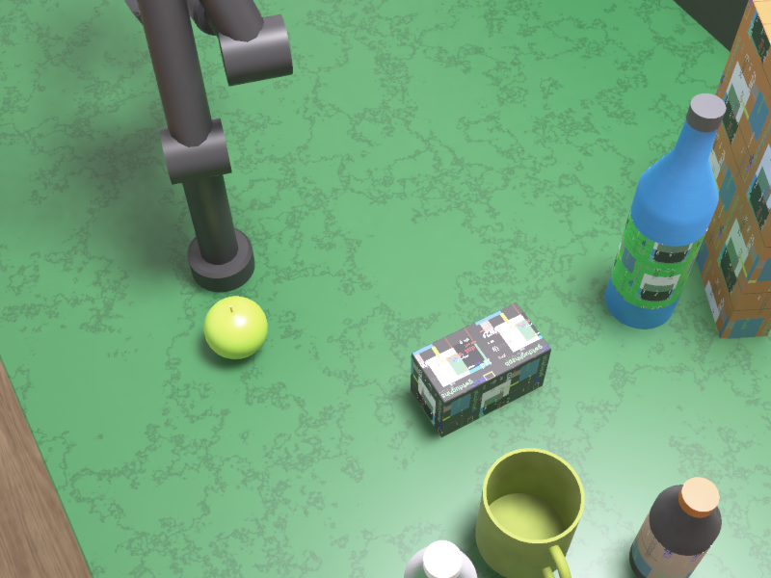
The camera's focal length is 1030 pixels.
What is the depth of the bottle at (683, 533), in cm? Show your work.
Physical size ~ 5.5 cm
Opposite edges: (648, 515), (709, 548)
Apparent size = sqrt((709 - 648)**2 + (548 - 515)**2) = 69 px
Distance from the camera = focal length * physical size / apparent size = 1030 * 5.5 / 69 = 82.1 cm
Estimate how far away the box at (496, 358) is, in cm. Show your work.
Physical size ~ 14.0 cm
Opposite edges: (418, 399), (541, 336)
Apparent size = sqrt((541 - 418)**2 + (399 - 336)**2) = 138 px
Distance from the camera = focal length * physical size / apparent size = 1030 * 14.0 / 138 = 104.5 cm
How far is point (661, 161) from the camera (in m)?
0.960
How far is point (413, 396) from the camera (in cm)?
107.1
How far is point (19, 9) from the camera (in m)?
1.415
